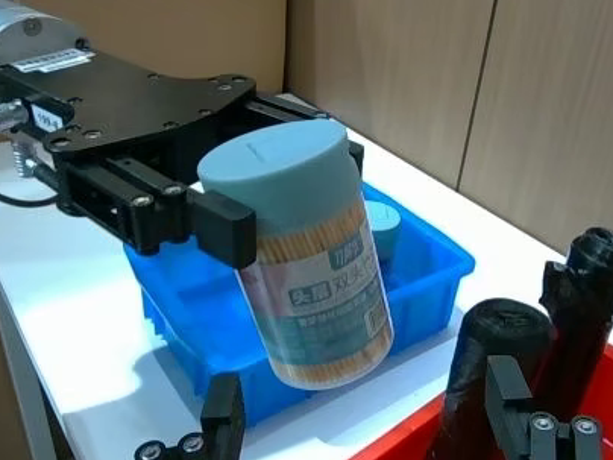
The grey-blue lid at (281, 176) is how far from the camera?
A: 10 centimeters
B: 17 centimeters
B
how far is the spot at pixel (217, 398) from the grey-blue lid at (281, 176) in real life
A: 6 centimeters
B: 10 centimeters
A
Depth-wise, the spot at pixel (82, 67) or the spot at pixel (556, 223): which comes first?
A: the spot at pixel (556, 223)
B: the spot at pixel (82, 67)
B
Now find how far the spot at pixel (82, 67) is from the spot at pixel (548, 196).
A: 85 centimeters
B: 20 centimeters
C: 52 centimeters
D: 32 centimeters
C
Which one is closer to the lens, the spot at pixel (414, 393) or the spot at pixel (548, 196), in this image?
A: the spot at pixel (548, 196)
B: the spot at pixel (414, 393)
B
